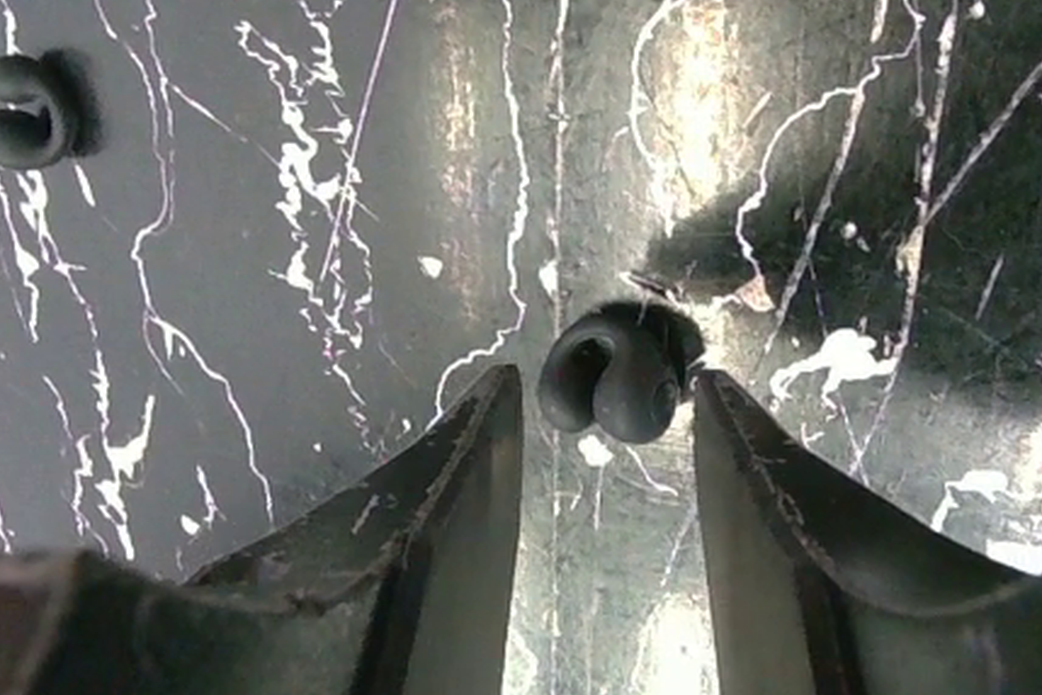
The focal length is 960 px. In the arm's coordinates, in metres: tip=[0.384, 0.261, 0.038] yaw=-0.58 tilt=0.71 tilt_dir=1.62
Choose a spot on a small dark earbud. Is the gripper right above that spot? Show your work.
Small dark earbud: pixel (27, 134)
Going straight down, the gripper lands at: (649, 343)
Gap right in the picture ~ -0.157 m
Gap up in the picture ~ 0.025 m
Picture right, in the arm's axes = (cos(yaw), sin(yaw)) = (cos(-0.58), sin(-0.58)) = (0.836, -0.548)
Picture up, in the arm's axes = (-sin(yaw), cos(yaw)) = (0.548, 0.836)
Move = gap right * picture right + gap up * picture up = -0.157 * (0.836, -0.548) + 0.025 * (0.548, 0.836) = (-0.118, 0.107) m
Goal = tip + move = (0.384, 0.261) + (-0.118, 0.107) = (0.266, 0.368) m
Distance to move = sqrt((-0.118)**2 + 0.107**2) = 0.159 m
Lined up (within 0.02 m)? 0.159 >= 0.02, so no
